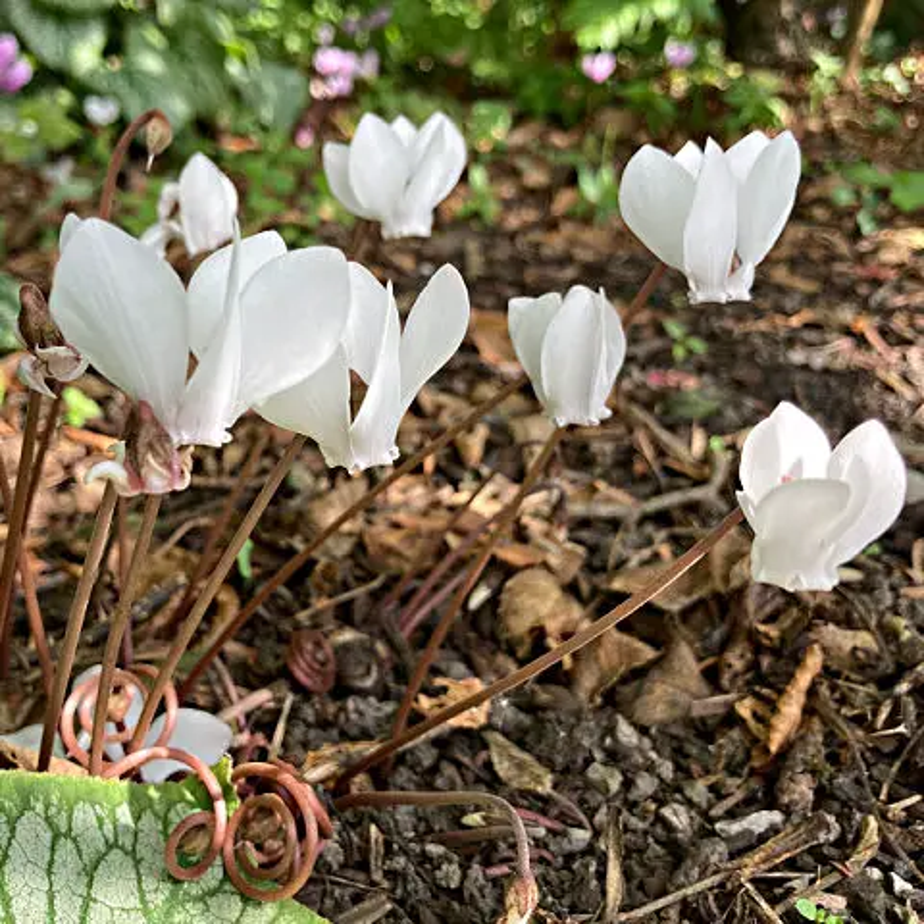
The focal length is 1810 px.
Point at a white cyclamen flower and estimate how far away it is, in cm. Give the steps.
Position in the image: (212, 322)
Endpoints: (51, 307), (339, 333)
Span in pixels = sqrt((339 - 51)**2 + (333 - 307)**2) = 289 px
Physical span ~ 3.7 cm
Depth = focal length * physical span / span in pixels = 1810 * 3.7 / 289 = 23.2 cm
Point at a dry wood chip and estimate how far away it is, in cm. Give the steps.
Position in the image: (794, 701)
Endpoints: (770, 753), (819, 645)
Span in pixels = sqrt((819 - 770)**2 + (753 - 645)**2) = 119 px
Physical span ~ 2.2 cm
Depth = focal length * physical span / span in pixels = 1810 * 2.2 / 119 = 33.5 cm
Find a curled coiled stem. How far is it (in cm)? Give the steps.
Position in the image: (189, 821)
Endpoints: (151, 747), (212, 863)
Span in pixels = sqrt((212 - 151)**2 + (863 - 747)**2) = 131 px
Physical span ~ 1.9 cm
Depth = focal length * physical span / span in pixels = 1810 * 1.9 / 131 = 26.3 cm
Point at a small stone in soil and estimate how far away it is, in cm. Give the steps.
Position in the image: (749, 828)
Endpoints: (718, 834), (784, 819)
Span in pixels = sqrt((784 - 718)**2 + (834 - 819)**2) = 68 px
Physical span ~ 1.2 cm
Depth = focal length * physical span / span in pixels = 1810 * 1.2 / 68 = 31.9 cm
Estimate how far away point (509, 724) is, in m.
0.339
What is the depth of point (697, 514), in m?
0.411
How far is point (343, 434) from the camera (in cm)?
25.1
